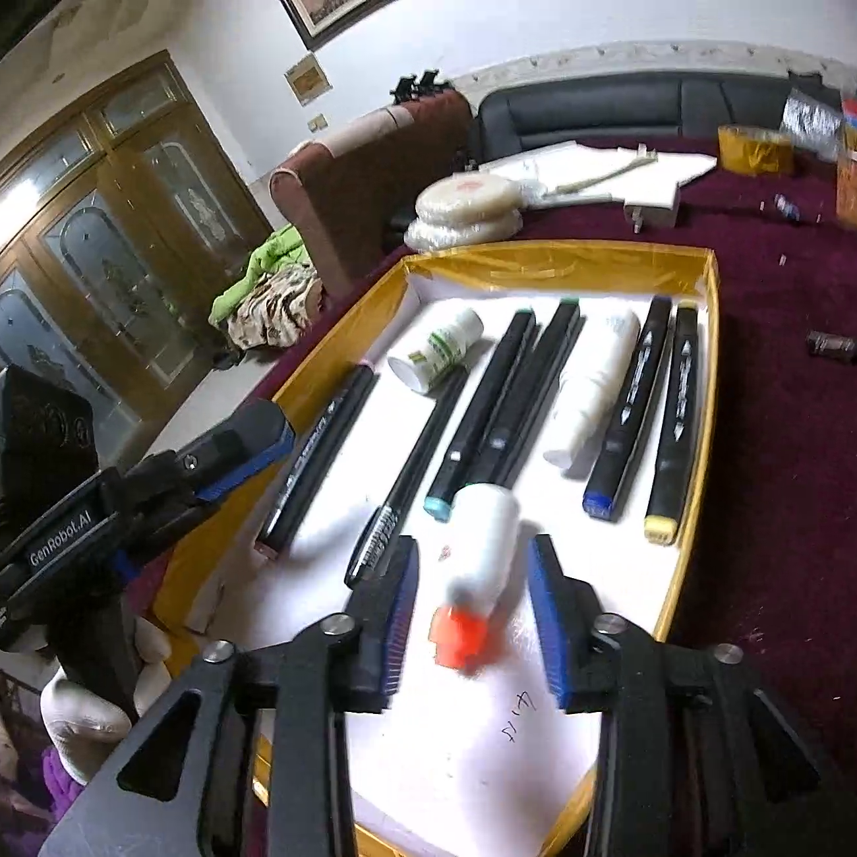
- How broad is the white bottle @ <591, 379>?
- around 27 mm
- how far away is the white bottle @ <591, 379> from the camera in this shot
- around 175 mm
